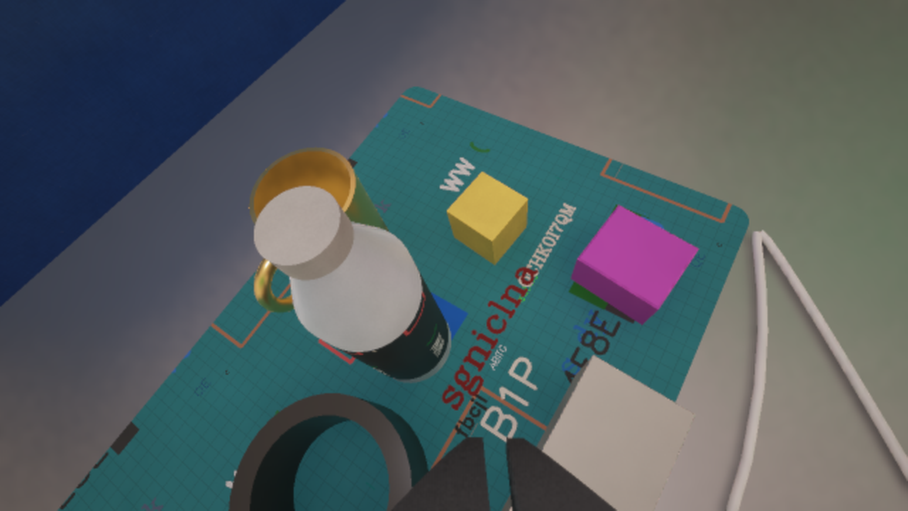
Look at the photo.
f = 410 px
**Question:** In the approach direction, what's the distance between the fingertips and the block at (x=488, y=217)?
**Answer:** 189 millimetres

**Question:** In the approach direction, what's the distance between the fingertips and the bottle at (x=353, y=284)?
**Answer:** 58 millimetres

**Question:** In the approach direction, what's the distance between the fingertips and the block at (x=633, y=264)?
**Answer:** 157 millimetres

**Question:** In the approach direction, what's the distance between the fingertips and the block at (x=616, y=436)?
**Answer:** 68 millimetres

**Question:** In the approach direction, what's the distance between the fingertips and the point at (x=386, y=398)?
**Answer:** 144 millimetres

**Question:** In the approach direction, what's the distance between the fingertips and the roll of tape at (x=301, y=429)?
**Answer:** 110 millimetres

